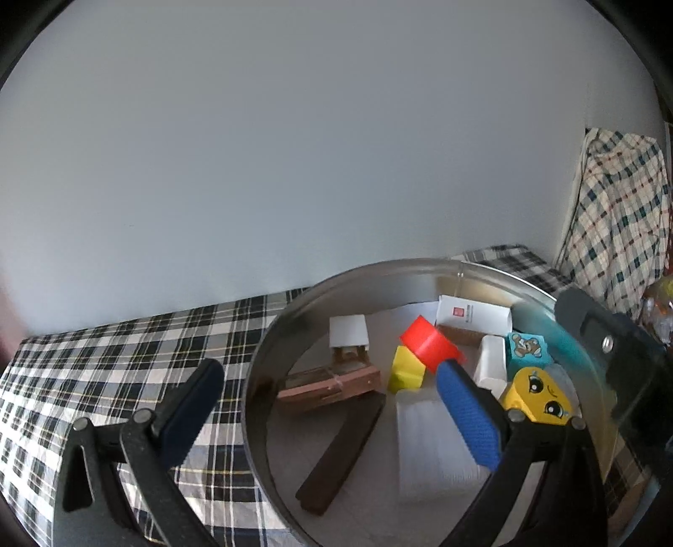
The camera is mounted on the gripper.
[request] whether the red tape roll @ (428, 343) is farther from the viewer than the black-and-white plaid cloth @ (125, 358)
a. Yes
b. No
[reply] b.
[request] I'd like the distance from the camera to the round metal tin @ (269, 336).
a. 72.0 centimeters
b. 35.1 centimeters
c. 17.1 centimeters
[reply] c.
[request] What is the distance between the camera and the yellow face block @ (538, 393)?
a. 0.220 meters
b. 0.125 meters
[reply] b.
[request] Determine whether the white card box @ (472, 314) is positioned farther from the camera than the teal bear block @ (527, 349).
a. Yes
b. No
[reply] a.
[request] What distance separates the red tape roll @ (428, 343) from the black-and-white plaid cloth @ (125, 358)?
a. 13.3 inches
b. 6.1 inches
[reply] a.
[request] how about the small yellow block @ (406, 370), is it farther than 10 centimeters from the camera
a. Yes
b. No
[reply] a.
